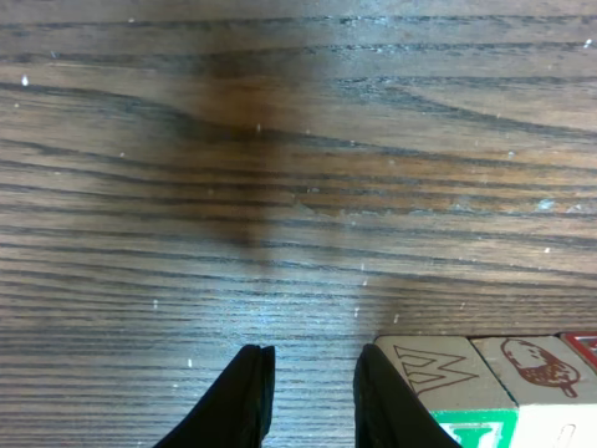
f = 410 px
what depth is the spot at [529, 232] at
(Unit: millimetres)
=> 116 mm
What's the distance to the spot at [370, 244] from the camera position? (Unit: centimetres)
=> 11 cm
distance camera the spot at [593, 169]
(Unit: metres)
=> 0.11 m
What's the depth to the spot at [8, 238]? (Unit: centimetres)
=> 11 cm
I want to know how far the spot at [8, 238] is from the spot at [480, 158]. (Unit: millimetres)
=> 127 mm
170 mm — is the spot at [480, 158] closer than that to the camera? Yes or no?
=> yes
